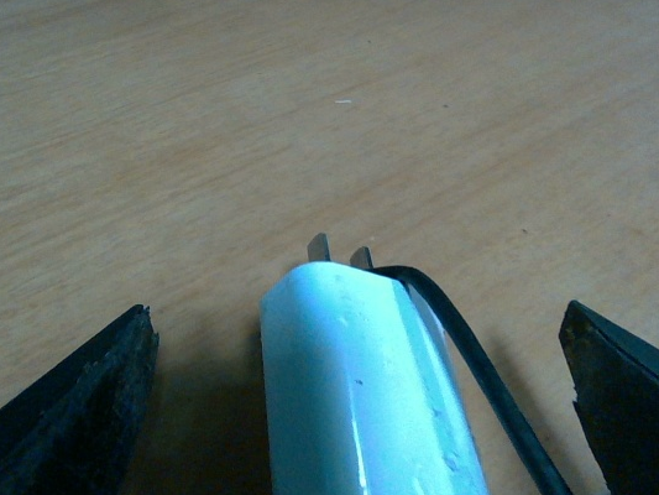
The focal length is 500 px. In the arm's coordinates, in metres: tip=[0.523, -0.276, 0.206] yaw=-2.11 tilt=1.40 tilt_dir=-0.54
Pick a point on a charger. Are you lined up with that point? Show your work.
Charger: pixel (360, 399)
Spot straight below the gripper: (347, 331)
Error right in the picture ≈ 0.000 m
Error up in the picture ≈ -0.021 m
Picture right, in the arm's axes = (cos(yaw), sin(yaw)) = (cos(-2.11), sin(-2.11)) = (-0.513, -0.858)
Picture up, in the arm's axes = (-sin(yaw), cos(yaw)) = (0.858, -0.513)
Move = error right · picture right + error up · picture up = 0.000 · (-0.513, -0.858) + (-0.021) · (0.858, -0.513) = (-0.018, 0.011) m
New position = tip + move = (0.523, -0.276) + (-0.018, 0.011) = (0.505, -0.265) m
Length of the move = √((-0.018)² + 0.011²) = 0.021 m
Lined up (within 0.02 m)? 0.021 ≥ 0.02, so no
